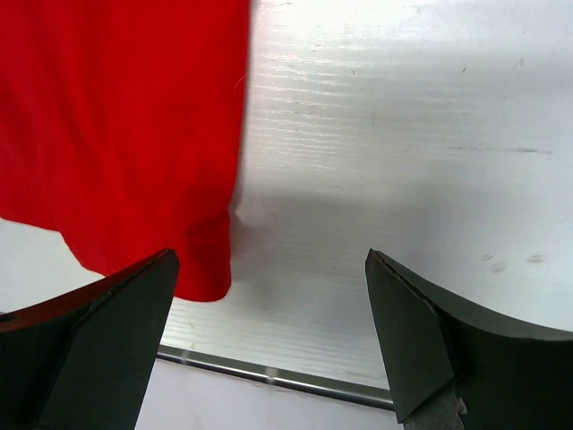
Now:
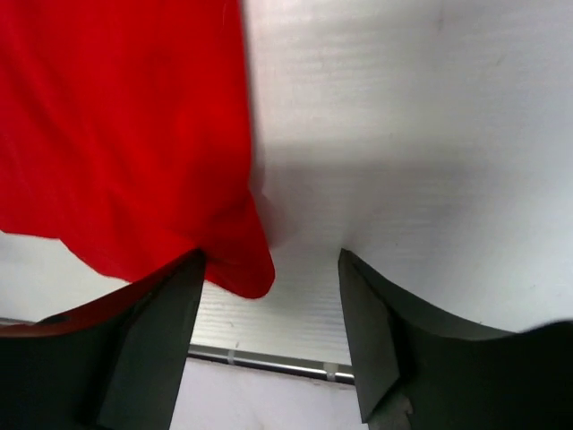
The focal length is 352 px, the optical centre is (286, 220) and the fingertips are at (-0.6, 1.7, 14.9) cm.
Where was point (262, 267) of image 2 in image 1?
[222, 274]
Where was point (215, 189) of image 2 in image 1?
[202, 206]
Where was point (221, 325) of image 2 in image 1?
[181, 326]
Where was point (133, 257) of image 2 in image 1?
[118, 254]
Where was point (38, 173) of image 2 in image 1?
[58, 173]
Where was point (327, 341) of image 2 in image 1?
[272, 346]
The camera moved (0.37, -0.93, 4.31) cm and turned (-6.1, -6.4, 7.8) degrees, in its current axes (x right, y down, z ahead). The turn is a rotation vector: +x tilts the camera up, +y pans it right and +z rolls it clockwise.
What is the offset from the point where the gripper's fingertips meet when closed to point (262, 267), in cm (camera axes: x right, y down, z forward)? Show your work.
Match in image 1: (222, 274)
Lens distortion: small
With the camera's turn undone = (222, 274) rotated by (6.1, 6.4, -7.8) degrees = (268, 241)
Disparity in y = 241 − 267 = -26 px
Pixels from centre = 241 − 220 = 21 px
Depth = (focal length × move down − pixels from centre × move ahead) ÷ disparity = (352 × (-0.93) − 21 × 4.31) ÷ (-26) = (-327.36 − 90.51) ÷ (-26) = -417.87 ÷ (-26) = 16.1 cm
Right of the camera = (x − centre x) × depth ÷ focal length = (262 − 286) × 16.1 ÷ 352 = -1.1 cm
Down from the camera = (y − centre y) × depth ÷ focal length = (267 − 220) × 16.1 ÷ 352 = 2.1 cm
Offset = (right, down, depth) − fingertips = (-1.1, 2.1, 16.1) − (-0.6, 1.7, 14.9) = (-0.5, 0.4, 1.2) cm
Is that point where the fingertips would close? maybe
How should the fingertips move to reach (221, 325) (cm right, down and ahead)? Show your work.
Match in image 1: (181, 326)
Lens distortion: small
With the camera's turn undone = (181, 326) rotated by (6.1, 6.4, -7.8) degrees = (237, 294)
Disparity in y = 294 − 325 = -31 px
Pixels from centre = 294 − 220 = 74 px
Depth = (focal length × move down − pixels from centre × move ahead) ÷ disparity = (352 × (-0.93) − 74 × 4.31) ÷ (-31) = (-327.36 − 318.94) ÷ (-31) = -646.3 ÷ (-31) = 20.8 cm
Right of the camera = (x − centre x) × depth ÷ focal length = (221 − 286) × 20.8 ÷ 352 = -3.8 cm
Down from the camera = (y − centre y) × depth ÷ focal length = (325 − 220) × 20.8 ÷ 352 = 6.2 cm
Offset = (right, down, depth) − fingertips = (-3.8, 6.2, 20.8) − (-0.6, 1.7, 14.9) = (-3.2, 4.5, 5.9) cm
Is that point where the fingertips would close? no
